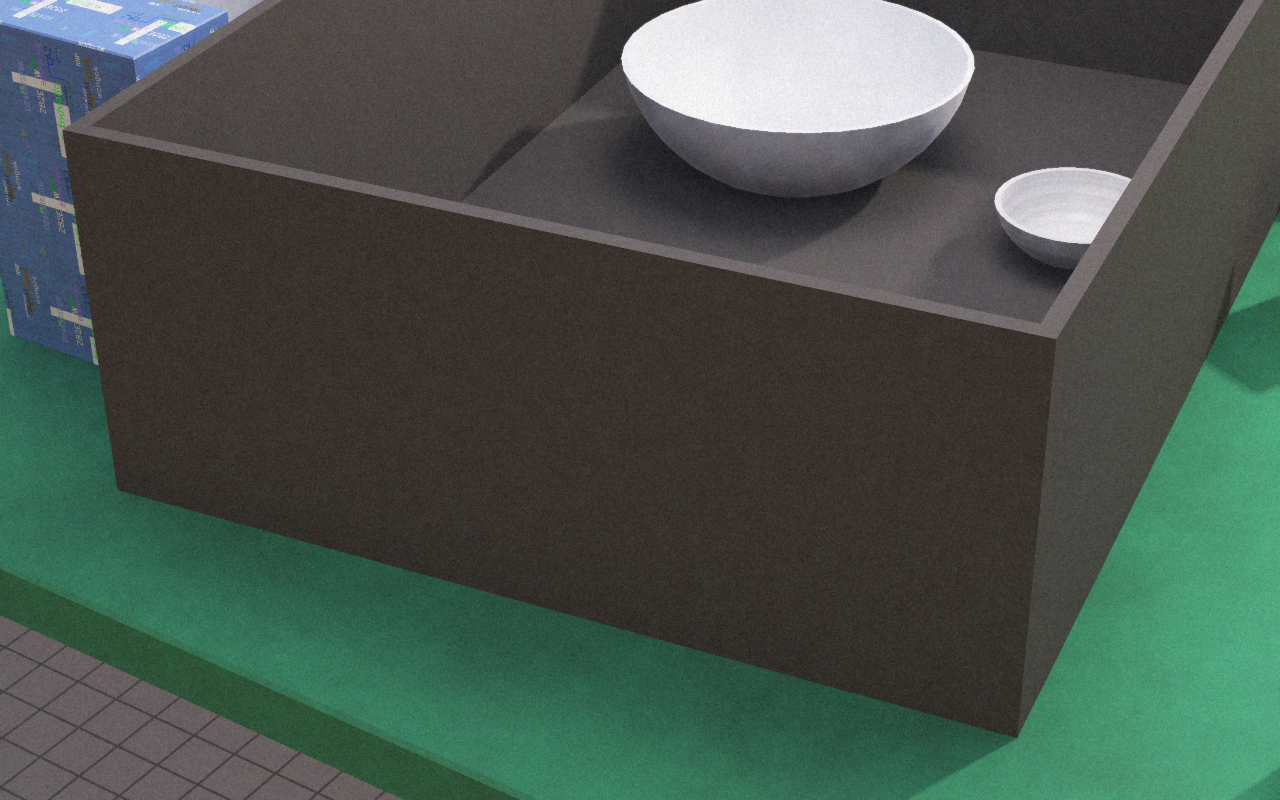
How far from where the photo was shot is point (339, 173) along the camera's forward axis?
3.612ft

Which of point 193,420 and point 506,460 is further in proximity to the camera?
point 193,420

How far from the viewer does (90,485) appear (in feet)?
3.296

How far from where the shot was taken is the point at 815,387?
81.8cm

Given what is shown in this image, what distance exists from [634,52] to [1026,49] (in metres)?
0.264

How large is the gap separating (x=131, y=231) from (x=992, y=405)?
35.4 centimetres

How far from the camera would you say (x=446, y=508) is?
92.3cm

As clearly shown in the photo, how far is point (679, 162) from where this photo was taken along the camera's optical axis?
1260mm

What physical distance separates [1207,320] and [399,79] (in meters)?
0.401

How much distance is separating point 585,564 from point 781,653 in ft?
0.276

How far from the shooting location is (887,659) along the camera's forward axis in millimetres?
865

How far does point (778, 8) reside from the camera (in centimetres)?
130.3

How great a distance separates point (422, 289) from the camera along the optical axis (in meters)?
0.873

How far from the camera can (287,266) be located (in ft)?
2.941

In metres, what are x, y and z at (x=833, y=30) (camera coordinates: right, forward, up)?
(0.108, 1.302, 0.206)

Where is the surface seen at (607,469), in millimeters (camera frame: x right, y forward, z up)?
(-12, 878, -26)

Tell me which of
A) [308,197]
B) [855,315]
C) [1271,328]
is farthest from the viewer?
[1271,328]

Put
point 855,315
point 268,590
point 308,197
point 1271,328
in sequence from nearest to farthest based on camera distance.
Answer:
point 855,315 → point 308,197 → point 268,590 → point 1271,328

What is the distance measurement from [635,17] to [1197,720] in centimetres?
65.5

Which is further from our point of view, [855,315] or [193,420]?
[193,420]

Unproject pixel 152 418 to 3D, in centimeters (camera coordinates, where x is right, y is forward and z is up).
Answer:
(-20.3, 97.0, -0.8)

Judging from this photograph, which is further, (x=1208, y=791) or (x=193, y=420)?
(x=193, y=420)

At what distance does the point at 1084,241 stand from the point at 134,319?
17.98 inches
